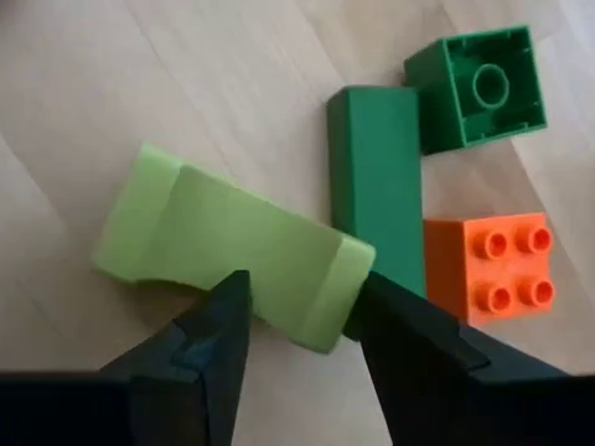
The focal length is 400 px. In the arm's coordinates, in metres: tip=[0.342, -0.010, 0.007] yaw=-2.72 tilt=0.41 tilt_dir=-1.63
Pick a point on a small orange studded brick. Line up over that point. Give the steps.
Small orange studded brick: pixel (489, 268)
Spot straight below the gripper: (309, 292)
Offset right in the image ≈ 0.057 m
Offset up in the image ≈ 0.005 m
Image right, in the arm's axes = (cos(yaw), sin(yaw)) = (cos(-2.72), sin(-2.72)) = (-0.912, -0.409)
Image up, in the arm's axes = (-sin(yaw), cos(yaw)) = (0.409, -0.912)
Move = offset right × image right + offset up × image up = 0.057 × (-0.912, -0.409) + 0.005 × (0.409, -0.912) = (-0.050, -0.028) m
Target = tip + move = (0.342, -0.010) + (-0.050, -0.028) = (0.292, -0.038) m
Distance to move = √((-0.050)² + (-0.028)²) = 0.057 m
Lined up to begin with (within 0.02 m)? 0.057 ≥ 0.02, so no
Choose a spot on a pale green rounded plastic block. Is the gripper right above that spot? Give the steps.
Pale green rounded plastic block: pixel (232, 258)
Spot straight below the gripper: (309, 292)
Offset right in the image ≈ -0.021 m
Offset up in the image ≈ 0.009 m
Image right, in the arm's axes = (cos(yaw), sin(yaw)) = (cos(-2.72), sin(-2.72)) = (-0.912, -0.409)
Image up, in the arm's axes = (-sin(yaw), cos(yaw)) = (0.409, -0.912)
Move = offset right × image right + offset up × image up = -0.021 × (-0.912, -0.409) + 0.009 × (0.409, -0.912) = (0.023, 0.000) m
Target = tip + move = (0.342, -0.010) + (0.023, 0.000) = (0.365, -0.010) m
Distance to move = √(0.023² + 0.000²) = 0.023 m
Lined up (within 0.02 m)? 0.023 ≥ 0.02, so no
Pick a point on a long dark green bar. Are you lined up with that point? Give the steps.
Long dark green bar: pixel (376, 186)
Spot straight below the gripper: (309, 292)
Offset right in the image ≈ 0.021 m
Offset up in the image ≈ 0.029 m
Image right, in the arm's axes = (cos(yaw), sin(yaw)) = (cos(-2.72), sin(-2.72)) = (-0.912, -0.409)
Image up, in the arm's axes = (-sin(yaw), cos(yaw)) = (0.409, -0.912)
Move = offset right × image right + offset up × image up = 0.021 × (-0.912, -0.409) + 0.029 × (0.409, -0.912) = (-0.007, -0.035) m
Target = tip + move = (0.342, -0.010) + (-0.007, -0.035) = (0.335, -0.045) m
Distance to move = √((-0.007)² + (-0.035)²) = 0.036 m
Lined up (within 0.02 m)? 0.036 ≥ 0.02, so no
